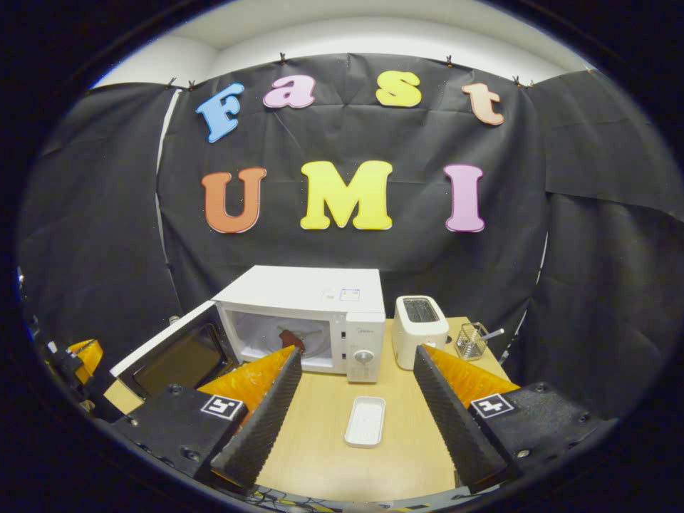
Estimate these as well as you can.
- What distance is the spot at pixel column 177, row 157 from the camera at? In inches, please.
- 33.1 inches.
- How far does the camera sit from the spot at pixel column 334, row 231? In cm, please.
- 92.4 centimeters.
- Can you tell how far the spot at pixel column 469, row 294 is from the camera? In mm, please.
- 916 millimeters.
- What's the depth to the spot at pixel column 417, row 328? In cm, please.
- 54.7 centimeters.
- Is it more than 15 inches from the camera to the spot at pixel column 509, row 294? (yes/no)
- Yes.
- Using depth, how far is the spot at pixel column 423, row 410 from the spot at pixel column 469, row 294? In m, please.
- 0.676 meters.
